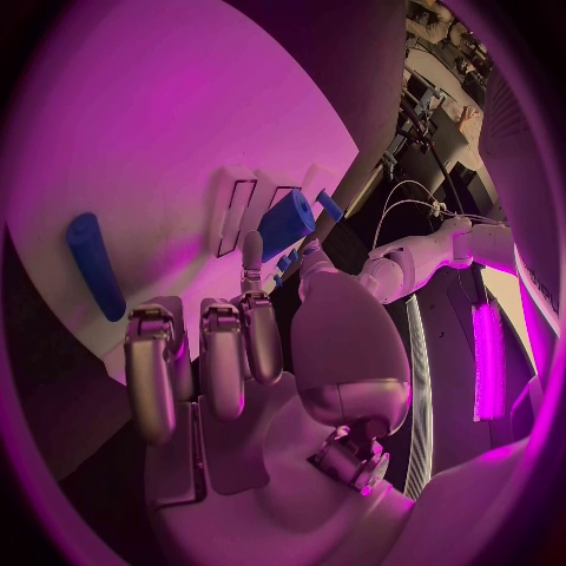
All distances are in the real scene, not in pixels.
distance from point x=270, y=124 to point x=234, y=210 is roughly 2.0 inches
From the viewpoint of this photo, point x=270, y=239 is 4.8 inches away.
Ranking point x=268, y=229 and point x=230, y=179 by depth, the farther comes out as point x=268, y=229.
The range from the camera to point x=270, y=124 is 3.2 inches.
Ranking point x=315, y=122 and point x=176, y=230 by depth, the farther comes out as point x=315, y=122.
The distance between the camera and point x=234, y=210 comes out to 3.8 inches.
